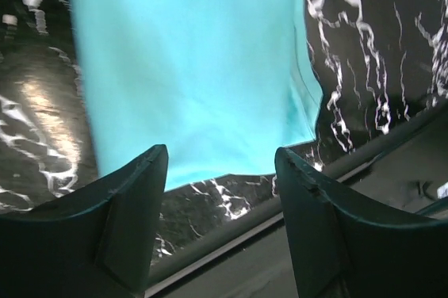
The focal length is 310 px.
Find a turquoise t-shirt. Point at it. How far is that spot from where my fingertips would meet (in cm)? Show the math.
Where the fingertips would meet: at (221, 155), depth ≈ 14.9 cm
Turquoise t-shirt: at (188, 9), depth ≈ 25.4 cm
Forward = object depth - fingertip depth = 25.4 - 14.9 = 10.5 cm
Right of the fingertips ≈ -2.9 cm
Down from the fingertips ≈ -10.7 cm
Straight-line distance = sqrt(forward^2 + right^2 + down^2) = sqrt(10.5^2 + (-2.9)^2 + (-10.7)^2) = 15.3 cm
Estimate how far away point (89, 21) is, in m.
0.238
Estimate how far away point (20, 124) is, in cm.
24.4
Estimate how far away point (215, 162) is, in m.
0.286
